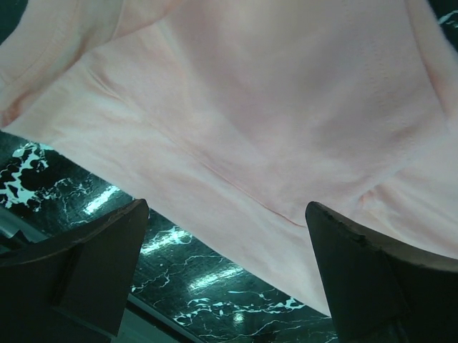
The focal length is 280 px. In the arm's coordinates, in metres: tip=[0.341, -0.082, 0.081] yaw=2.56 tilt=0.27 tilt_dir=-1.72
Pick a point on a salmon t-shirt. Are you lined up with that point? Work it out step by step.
Salmon t-shirt: pixel (232, 113)
Spot straight below the gripper: (238, 146)
Offset right in the image: about -0.004 m
Offset up in the image: about 0.025 m
Image right, in the arm's axes = (cos(yaw), sin(yaw)) = (cos(2.56), sin(2.56)) = (-0.836, 0.549)
Image up, in the arm's axes = (-sin(yaw), cos(yaw)) = (-0.549, -0.836)
Move = offset right * image right + offset up * image up = -0.004 * (-0.836, 0.549) + 0.025 * (-0.549, -0.836) = (-0.010, -0.023) m
Goal = tip + move = (0.341, -0.082) + (-0.010, -0.023) = (0.331, -0.105) m
Length of the move = sqrt((-0.010)^2 + (-0.023)^2) = 0.025 m
Lined up (within 0.02 m)? 0.025 >= 0.02, so no
